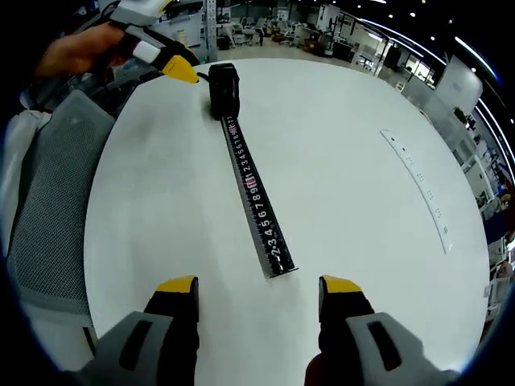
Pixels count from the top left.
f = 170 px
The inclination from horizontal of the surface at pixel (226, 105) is 75 deg.
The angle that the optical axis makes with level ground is 60 deg.
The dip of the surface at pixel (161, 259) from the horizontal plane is 0 deg.
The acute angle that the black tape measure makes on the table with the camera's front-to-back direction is 20 deg.
